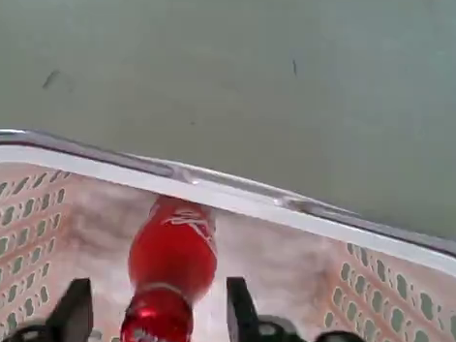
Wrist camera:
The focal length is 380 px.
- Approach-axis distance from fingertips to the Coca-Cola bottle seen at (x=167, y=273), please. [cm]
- 2.3 centimetres more.
